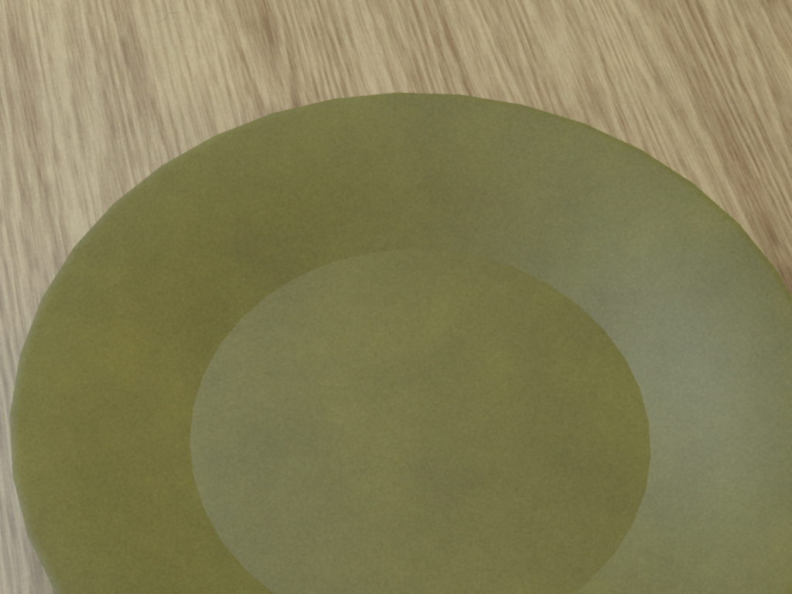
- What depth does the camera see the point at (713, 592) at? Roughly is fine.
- 60 cm
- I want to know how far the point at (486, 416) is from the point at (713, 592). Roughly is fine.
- 10 cm
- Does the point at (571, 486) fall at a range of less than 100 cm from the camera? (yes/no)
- Yes
